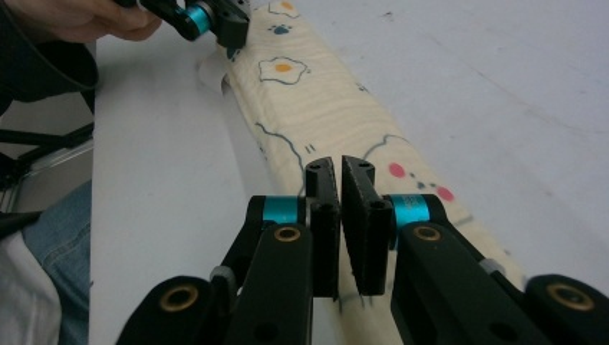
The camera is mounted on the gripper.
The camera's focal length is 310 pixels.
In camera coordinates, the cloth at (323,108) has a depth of 18.2 cm.
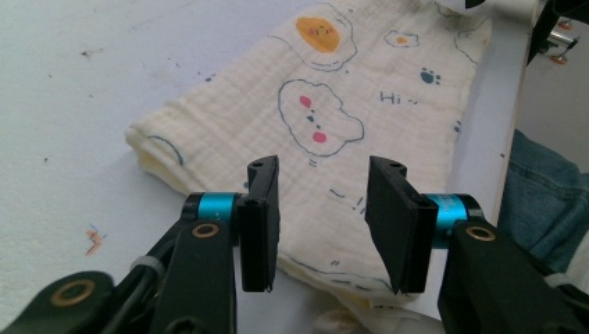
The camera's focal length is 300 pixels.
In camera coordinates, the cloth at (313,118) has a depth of 17.4 cm.
